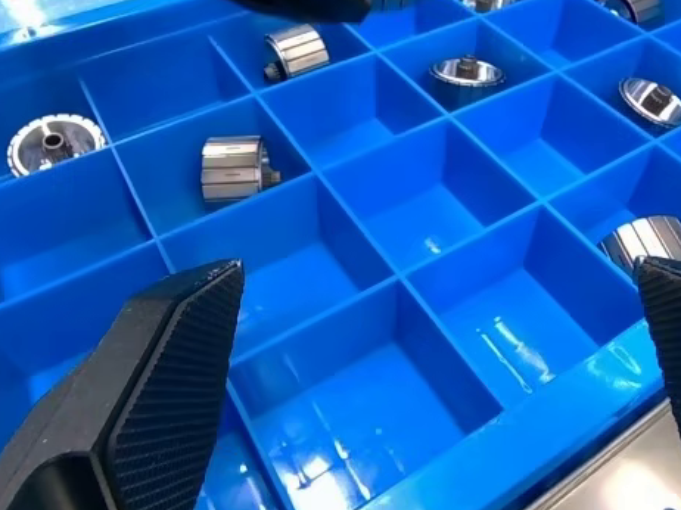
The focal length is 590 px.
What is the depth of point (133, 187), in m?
0.21
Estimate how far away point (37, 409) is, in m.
0.06
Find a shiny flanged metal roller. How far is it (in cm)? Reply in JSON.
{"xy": [49, 140], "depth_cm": 21.5}
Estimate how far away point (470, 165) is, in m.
0.22
